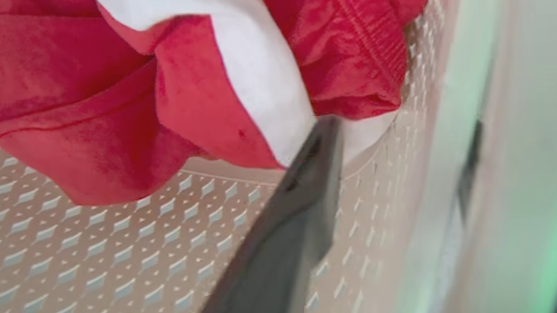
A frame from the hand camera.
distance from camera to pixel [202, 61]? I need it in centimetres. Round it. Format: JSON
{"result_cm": 17}

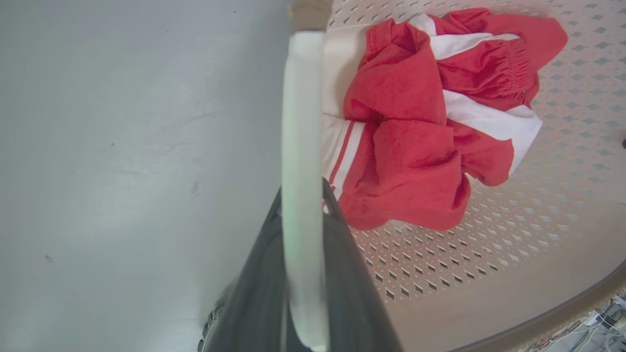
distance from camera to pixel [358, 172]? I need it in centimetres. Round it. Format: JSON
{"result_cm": 21}

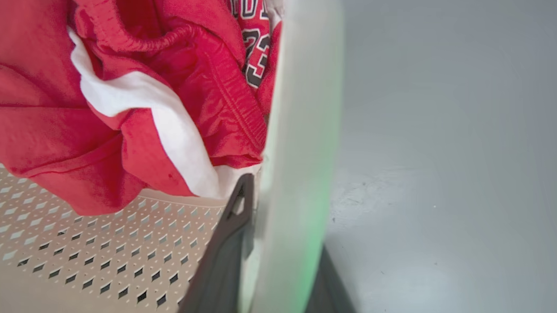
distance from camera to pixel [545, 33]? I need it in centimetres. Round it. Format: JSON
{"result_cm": 27}

